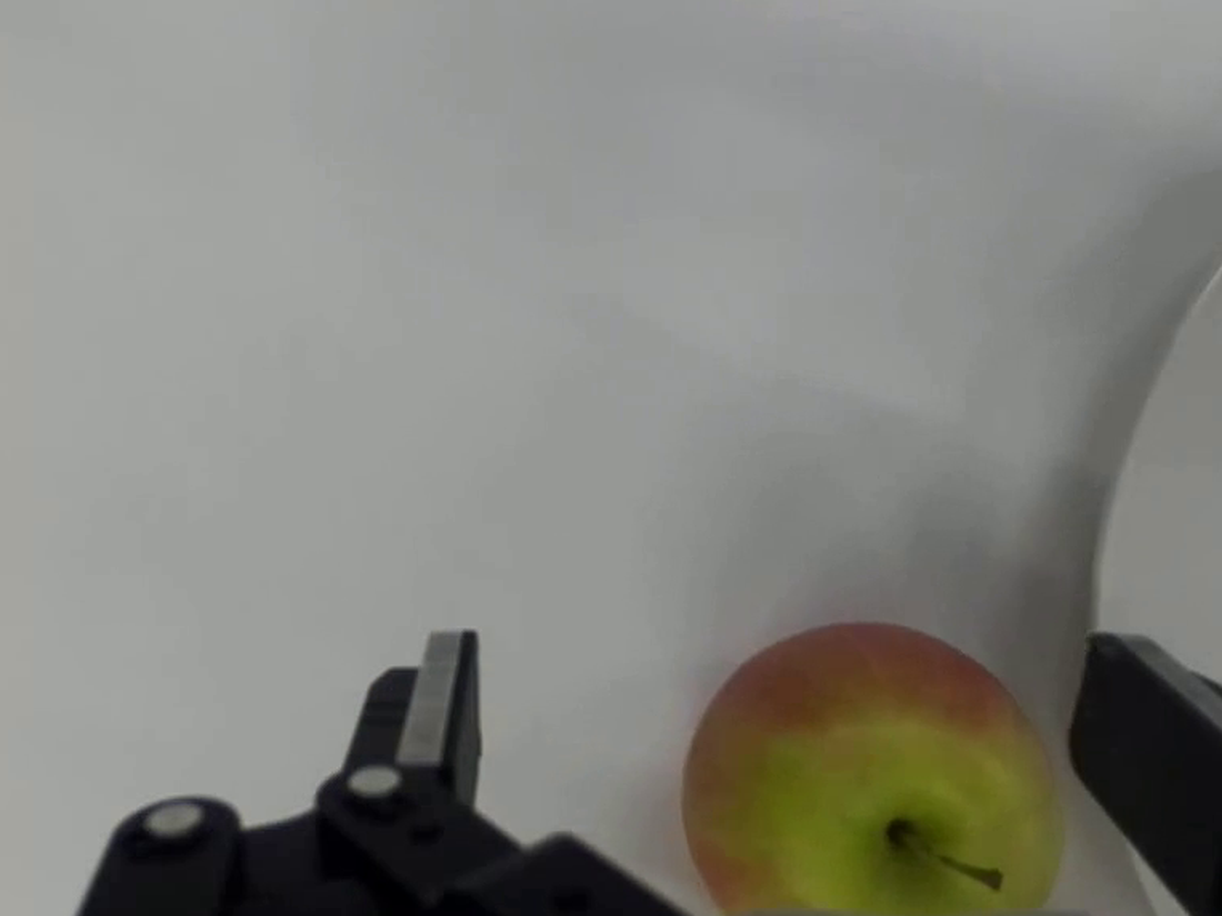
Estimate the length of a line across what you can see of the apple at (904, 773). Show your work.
Physical size ≈ 6.4 cm
Edges: (684, 773), (1053, 773)
Size in pixels = 1053 − 684 = 369 px
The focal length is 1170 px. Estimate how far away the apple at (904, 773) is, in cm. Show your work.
Distance = focal length × physical size ÷ size in pixels = 1170 × 6.4 ÷ 369 = 20.3 cm
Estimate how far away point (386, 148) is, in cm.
25.0
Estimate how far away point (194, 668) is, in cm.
25.4
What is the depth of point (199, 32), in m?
0.247
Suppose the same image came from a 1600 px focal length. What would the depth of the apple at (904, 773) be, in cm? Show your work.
Distance = focal length × physical size ÷ size in pixels = 1600 × 6.4 ÷ 369 = 27.8 cm
